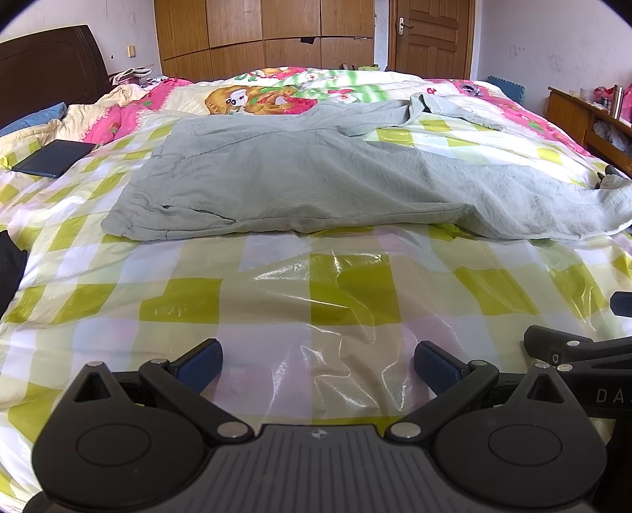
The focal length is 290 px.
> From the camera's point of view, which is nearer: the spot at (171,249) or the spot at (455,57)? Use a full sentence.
Between the spot at (455,57) and the spot at (171,249), the nearer to the camera turns out to be the spot at (171,249).
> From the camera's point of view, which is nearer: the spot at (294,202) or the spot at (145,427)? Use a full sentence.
Between the spot at (145,427) and the spot at (294,202), the nearer to the camera turns out to be the spot at (145,427).
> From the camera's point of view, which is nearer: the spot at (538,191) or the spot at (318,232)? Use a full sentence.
Between the spot at (318,232) and the spot at (538,191), the nearer to the camera turns out to be the spot at (318,232).
